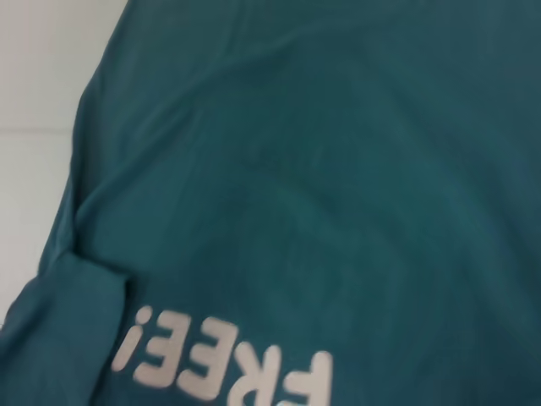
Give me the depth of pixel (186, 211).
17 in.

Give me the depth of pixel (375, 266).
14 in.

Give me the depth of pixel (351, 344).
13 in.

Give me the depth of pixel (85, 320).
17 in.

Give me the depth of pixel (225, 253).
16 in.

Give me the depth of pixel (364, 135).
16 in.

